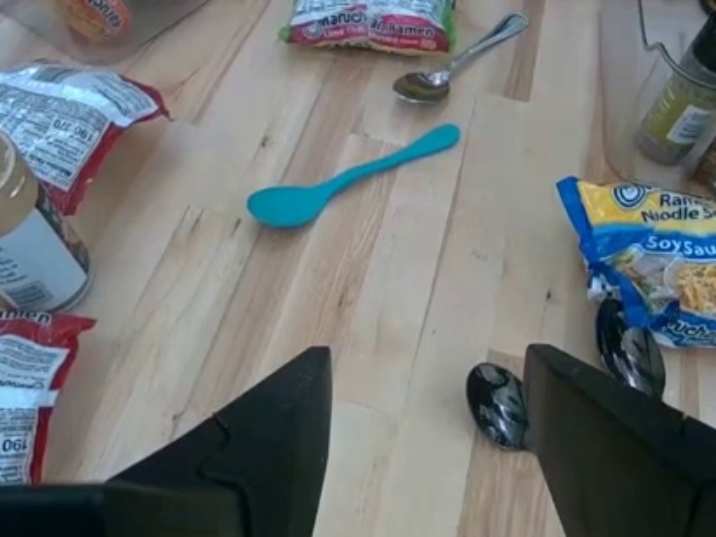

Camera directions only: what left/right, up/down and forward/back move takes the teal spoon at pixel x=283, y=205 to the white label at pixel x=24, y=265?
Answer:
left 4.6 in, down 1.6 in, back 3.7 in
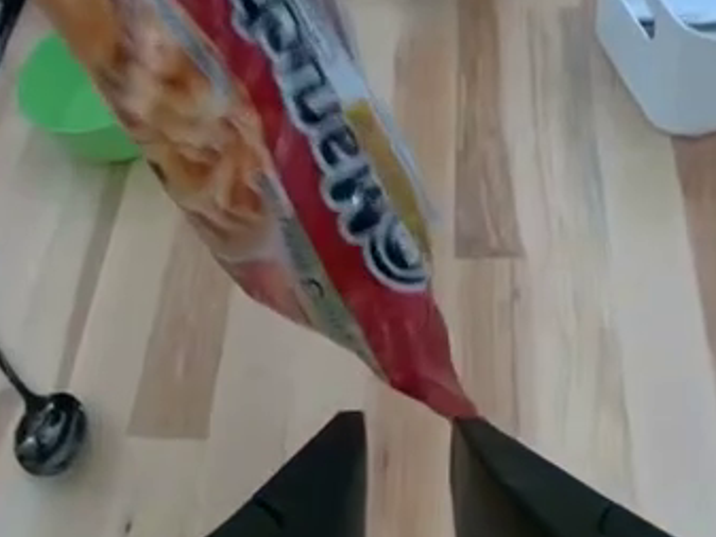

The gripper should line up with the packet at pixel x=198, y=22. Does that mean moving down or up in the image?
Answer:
up
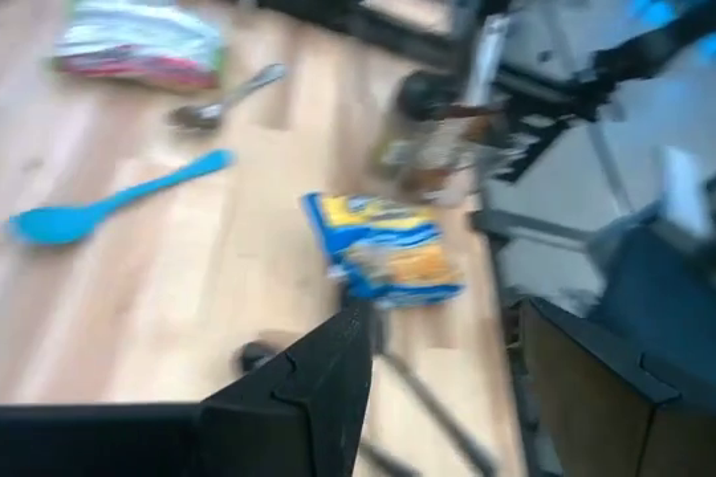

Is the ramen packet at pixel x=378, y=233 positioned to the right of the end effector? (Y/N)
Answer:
N
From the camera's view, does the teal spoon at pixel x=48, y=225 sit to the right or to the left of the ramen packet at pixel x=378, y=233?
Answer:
left
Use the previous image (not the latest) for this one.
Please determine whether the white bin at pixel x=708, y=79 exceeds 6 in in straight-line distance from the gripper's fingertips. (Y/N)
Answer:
Y
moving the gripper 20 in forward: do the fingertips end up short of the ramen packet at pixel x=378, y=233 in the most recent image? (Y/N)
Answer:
N
